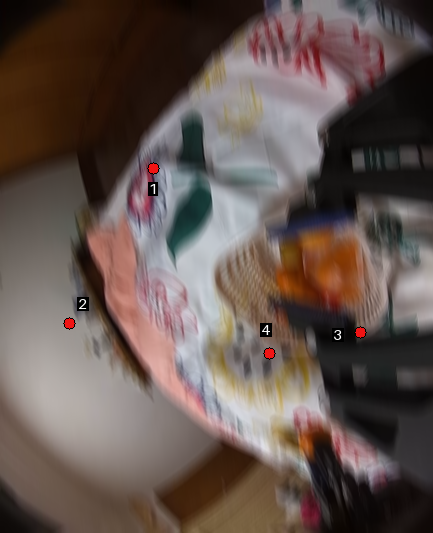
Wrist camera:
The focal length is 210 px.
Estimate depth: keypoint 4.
27.3 centimeters

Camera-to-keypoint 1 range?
34.6 centimeters

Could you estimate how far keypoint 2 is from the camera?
201.1 centimeters

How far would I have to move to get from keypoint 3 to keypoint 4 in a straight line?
13.5 centimeters

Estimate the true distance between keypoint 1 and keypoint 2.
259.9 centimeters

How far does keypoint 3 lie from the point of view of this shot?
18.5 centimeters

